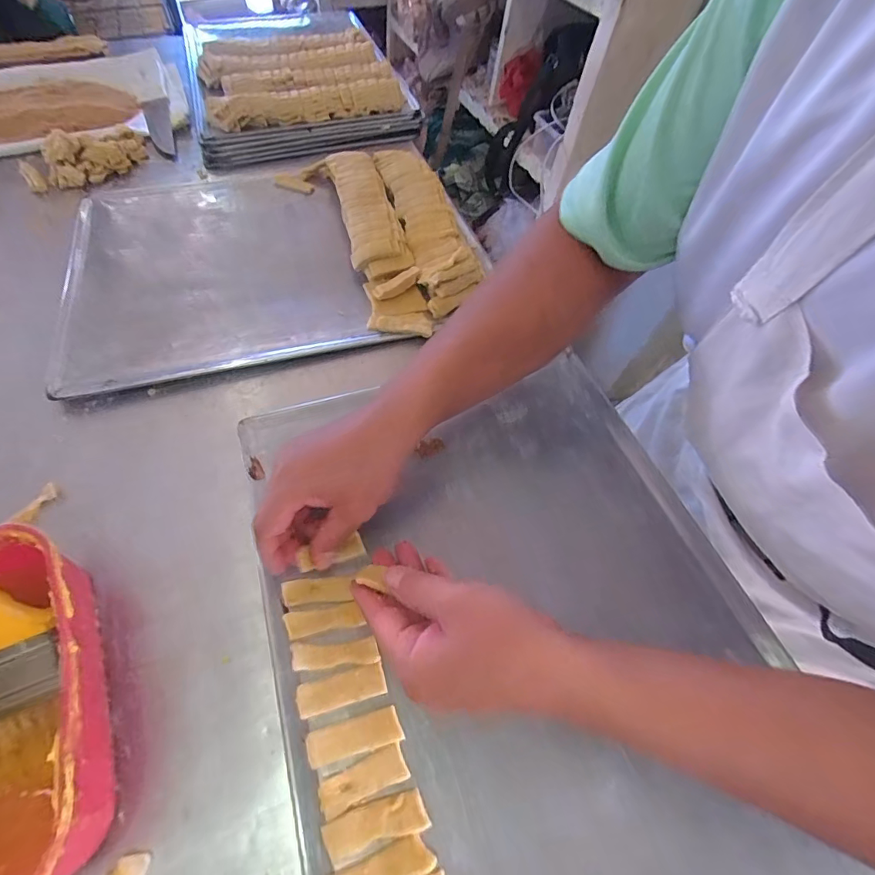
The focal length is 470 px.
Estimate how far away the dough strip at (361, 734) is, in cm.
28.8
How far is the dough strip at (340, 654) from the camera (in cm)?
31.1
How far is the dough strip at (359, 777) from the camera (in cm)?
27.6
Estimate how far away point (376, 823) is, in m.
0.262
